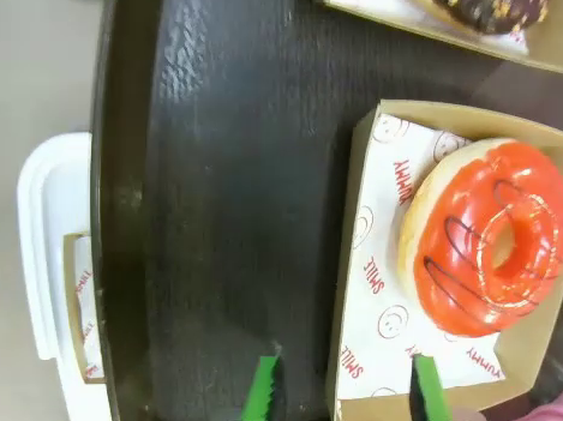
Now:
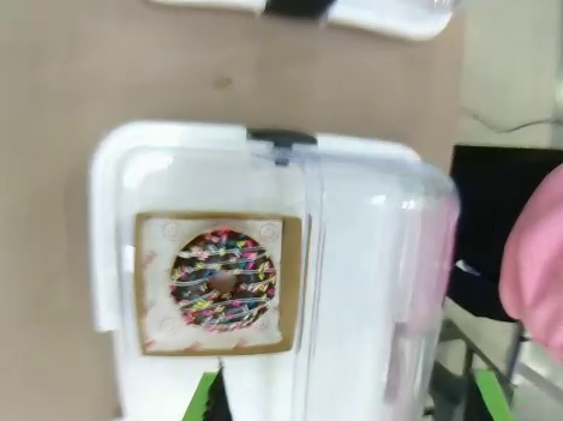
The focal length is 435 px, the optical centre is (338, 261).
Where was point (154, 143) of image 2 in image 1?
[80, 158]
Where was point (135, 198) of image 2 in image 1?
[64, 218]
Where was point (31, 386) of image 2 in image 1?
out of view
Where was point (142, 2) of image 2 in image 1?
[65, 0]
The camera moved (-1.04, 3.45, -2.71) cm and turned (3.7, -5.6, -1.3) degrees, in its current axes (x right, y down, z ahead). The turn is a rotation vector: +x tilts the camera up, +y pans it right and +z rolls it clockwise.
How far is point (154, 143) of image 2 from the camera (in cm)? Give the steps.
In image 1: (80, 158)
Lens distortion: too large to triangulate
Depth by eye ≈ 32.0 cm
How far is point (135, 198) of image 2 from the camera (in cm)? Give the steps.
In image 1: (64, 218)
Lens distortion: too large to triangulate
Depth by eye ≈ 33.4 cm
